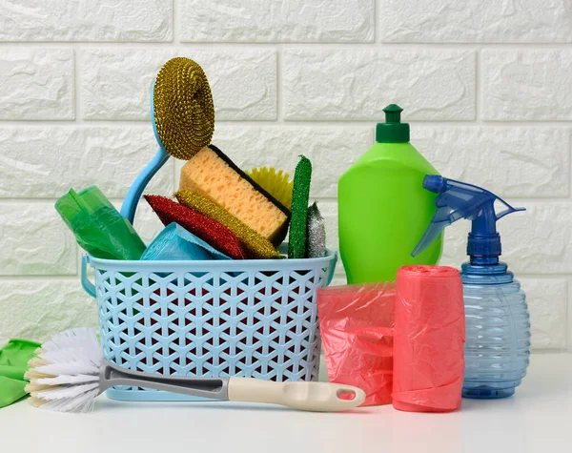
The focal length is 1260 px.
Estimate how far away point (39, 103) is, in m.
1.314
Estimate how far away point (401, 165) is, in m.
1.090
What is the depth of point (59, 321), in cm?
132.4
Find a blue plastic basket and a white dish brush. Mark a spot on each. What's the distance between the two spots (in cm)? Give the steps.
Blue plastic basket: at (210, 319), depth ~ 106.1 cm
White dish brush: at (93, 374), depth ~ 105.5 cm
Difference across the image ~ 10.8 cm
Depth difference = 106.1 - 105.5 = 0.6 cm
Straight-line distance = sqrt(difference across the image**2 + depth difference**2) = sqrt(10.8**2 + 0.6**2) = 10.8 cm
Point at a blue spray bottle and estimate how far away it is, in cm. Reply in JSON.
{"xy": [484, 290], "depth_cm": 105.7}
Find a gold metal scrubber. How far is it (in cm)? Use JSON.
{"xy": [174, 120], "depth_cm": 108.5}
